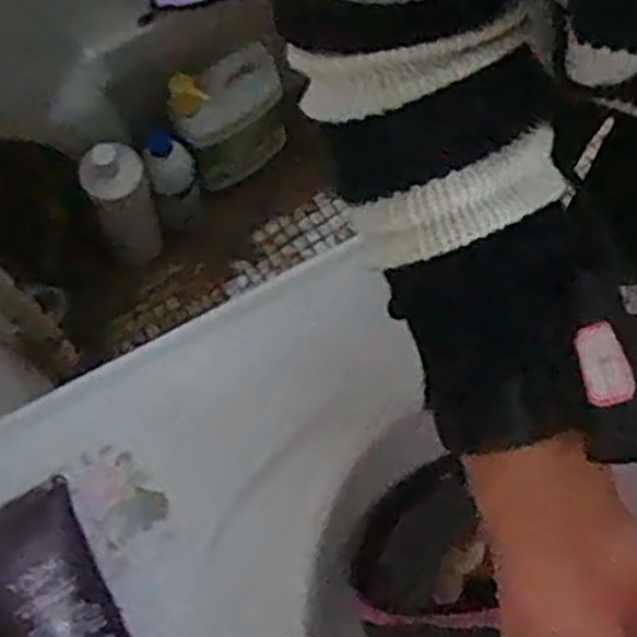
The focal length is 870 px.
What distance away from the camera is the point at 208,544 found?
1.557ft

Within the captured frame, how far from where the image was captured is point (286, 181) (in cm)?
126.5

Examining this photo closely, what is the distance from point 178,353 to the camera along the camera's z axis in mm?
503

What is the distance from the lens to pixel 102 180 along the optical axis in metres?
1.00

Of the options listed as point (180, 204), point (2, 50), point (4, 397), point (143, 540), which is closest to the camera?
point (143, 540)

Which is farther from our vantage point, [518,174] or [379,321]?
[379,321]

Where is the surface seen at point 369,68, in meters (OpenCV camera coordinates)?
(0.018, -0.089, 0.302)

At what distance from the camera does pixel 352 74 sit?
306 mm

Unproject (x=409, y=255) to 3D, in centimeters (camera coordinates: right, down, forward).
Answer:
(3.4, -2.4, 32.5)

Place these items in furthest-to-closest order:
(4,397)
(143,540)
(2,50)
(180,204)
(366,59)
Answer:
(180,204), (4,397), (2,50), (143,540), (366,59)

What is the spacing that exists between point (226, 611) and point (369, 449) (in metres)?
0.11

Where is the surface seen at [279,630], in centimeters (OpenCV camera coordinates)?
(-2.0, 16.2, 47.0)

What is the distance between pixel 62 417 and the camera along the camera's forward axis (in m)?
0.48

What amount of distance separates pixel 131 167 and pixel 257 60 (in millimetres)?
234

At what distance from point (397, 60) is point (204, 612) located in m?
0.30

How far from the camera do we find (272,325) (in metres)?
0.51

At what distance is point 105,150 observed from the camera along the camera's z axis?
39.22 inches

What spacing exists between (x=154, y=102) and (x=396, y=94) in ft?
2.59

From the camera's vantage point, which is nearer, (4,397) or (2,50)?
(2,50)

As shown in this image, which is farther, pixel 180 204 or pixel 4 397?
pixel 180 204

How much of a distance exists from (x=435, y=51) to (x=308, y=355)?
9.58 inches

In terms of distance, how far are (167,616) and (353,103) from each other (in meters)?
0.28

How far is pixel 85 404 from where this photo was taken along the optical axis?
487 millimetres
